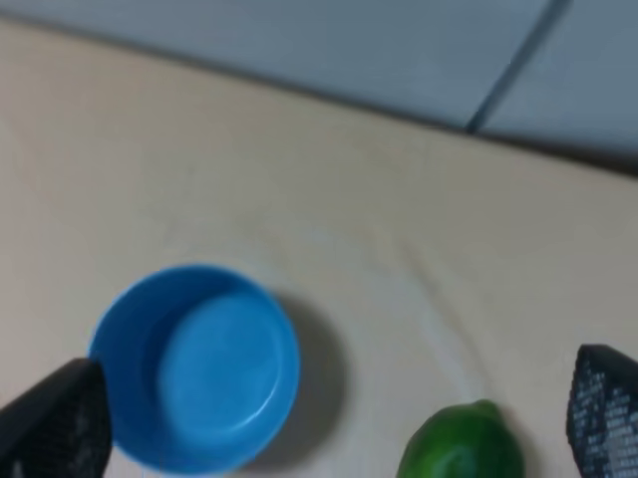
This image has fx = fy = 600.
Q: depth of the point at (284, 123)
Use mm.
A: About 413 mm
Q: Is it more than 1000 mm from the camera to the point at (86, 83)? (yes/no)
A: No
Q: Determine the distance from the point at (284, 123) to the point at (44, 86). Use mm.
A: About 173 mm
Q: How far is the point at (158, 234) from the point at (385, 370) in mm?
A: About 174 mm
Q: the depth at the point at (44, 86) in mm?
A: About 427 mm
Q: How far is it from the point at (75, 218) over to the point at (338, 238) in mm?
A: About 177 mm
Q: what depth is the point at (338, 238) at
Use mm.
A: About 396 mm
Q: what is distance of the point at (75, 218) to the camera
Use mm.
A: About 407 mm
